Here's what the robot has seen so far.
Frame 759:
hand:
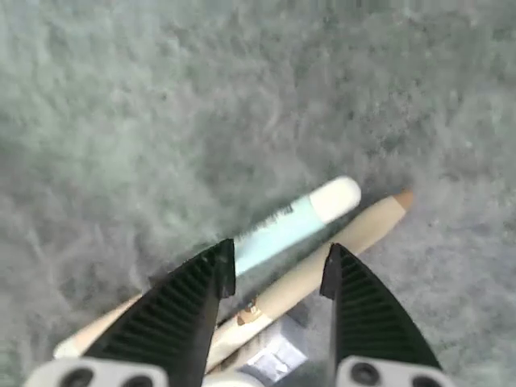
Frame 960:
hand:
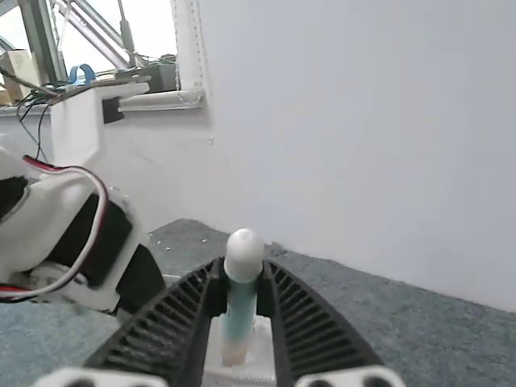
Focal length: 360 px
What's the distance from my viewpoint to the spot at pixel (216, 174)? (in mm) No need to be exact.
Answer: 614 mm.
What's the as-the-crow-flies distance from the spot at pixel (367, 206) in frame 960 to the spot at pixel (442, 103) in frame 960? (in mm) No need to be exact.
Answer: 144 mm.
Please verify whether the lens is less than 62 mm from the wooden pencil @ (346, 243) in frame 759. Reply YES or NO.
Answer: NO.
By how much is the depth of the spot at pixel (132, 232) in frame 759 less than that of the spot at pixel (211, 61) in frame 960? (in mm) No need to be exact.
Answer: 416 mm.
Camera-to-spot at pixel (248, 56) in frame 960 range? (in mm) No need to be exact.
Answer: 508 mm.
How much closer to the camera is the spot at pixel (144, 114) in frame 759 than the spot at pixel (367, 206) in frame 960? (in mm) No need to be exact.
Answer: 333 mm.
